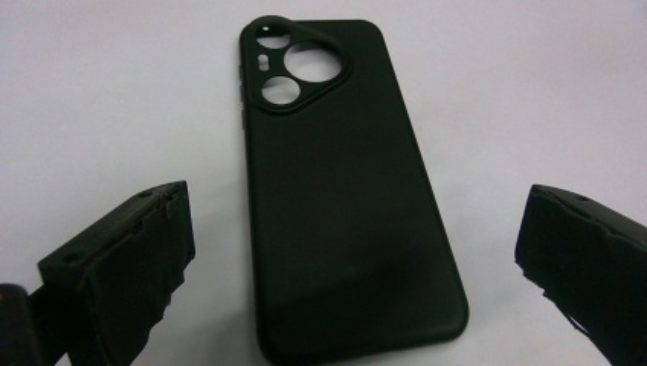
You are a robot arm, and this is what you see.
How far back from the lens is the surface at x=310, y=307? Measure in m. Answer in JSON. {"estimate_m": 0.115}
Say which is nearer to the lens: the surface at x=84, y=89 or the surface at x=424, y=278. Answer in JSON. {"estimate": "surface at x=424, y=278"}
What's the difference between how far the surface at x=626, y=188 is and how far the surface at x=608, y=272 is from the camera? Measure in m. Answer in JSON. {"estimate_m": 0.095}
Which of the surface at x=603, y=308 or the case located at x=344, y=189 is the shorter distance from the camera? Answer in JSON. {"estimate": "surface at x=603, y=308"}
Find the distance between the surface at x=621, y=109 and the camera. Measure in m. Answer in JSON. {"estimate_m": 0.185}
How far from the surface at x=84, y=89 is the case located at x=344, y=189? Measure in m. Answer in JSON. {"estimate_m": 0.133}
